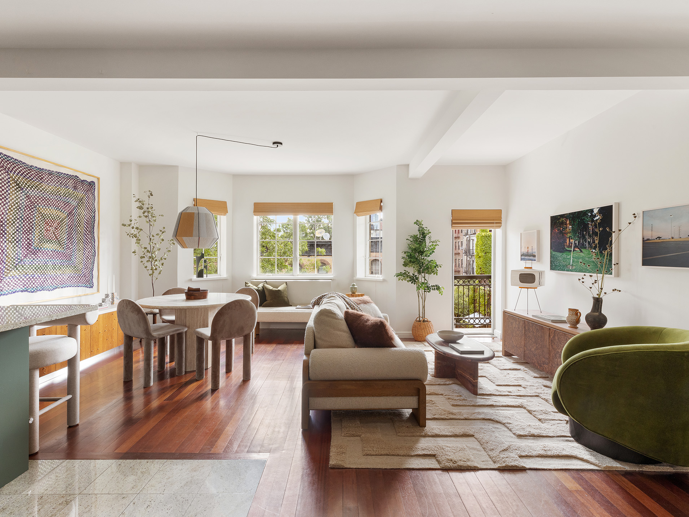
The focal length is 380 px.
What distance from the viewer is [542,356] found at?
3.88m

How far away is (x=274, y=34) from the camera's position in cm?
226

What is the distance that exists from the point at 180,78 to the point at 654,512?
3.50 m

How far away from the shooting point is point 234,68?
242 centimetres

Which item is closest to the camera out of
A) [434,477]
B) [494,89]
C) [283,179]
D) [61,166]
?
[434,477]

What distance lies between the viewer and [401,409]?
2835 mm

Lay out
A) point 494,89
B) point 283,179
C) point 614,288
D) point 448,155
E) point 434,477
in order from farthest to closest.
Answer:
1. point 283,179
2. point 448,155
3. point 614,288
4. point 494,89
5. point 434,477

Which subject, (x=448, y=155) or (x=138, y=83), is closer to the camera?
(x=138, y=83)

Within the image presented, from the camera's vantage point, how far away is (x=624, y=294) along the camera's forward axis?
337 cm

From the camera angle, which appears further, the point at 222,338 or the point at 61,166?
the point at 61,166

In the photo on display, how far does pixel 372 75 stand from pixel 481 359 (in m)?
2.27

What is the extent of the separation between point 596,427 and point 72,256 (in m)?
5.29

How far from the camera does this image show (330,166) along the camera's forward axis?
5834 mm

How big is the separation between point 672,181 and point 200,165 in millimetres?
5531

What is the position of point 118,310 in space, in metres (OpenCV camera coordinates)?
(-2.12, 0.49, 3.57)

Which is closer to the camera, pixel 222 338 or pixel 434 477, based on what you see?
pixel 434 477

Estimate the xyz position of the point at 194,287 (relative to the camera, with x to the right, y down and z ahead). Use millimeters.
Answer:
(-1667, 323, 4240)

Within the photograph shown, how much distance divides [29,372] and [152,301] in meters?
1.60

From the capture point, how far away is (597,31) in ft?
7.41

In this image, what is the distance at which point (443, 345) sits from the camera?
11.3 feet

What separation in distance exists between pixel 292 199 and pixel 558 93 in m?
4.31

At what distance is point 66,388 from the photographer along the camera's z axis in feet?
11.6

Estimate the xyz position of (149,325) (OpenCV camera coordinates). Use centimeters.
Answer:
(-179, 61, 349)
